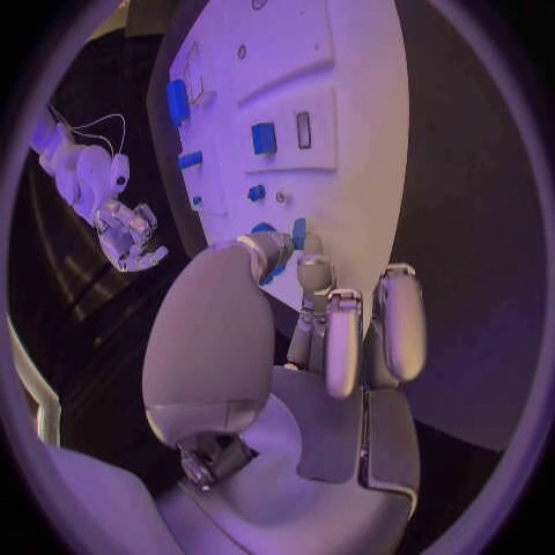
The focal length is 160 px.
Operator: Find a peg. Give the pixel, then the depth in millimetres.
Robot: (298, 235), 141 mm
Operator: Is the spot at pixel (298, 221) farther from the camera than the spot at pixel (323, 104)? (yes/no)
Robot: Yes.
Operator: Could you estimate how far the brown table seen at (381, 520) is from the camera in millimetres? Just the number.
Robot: Brown table not visible.
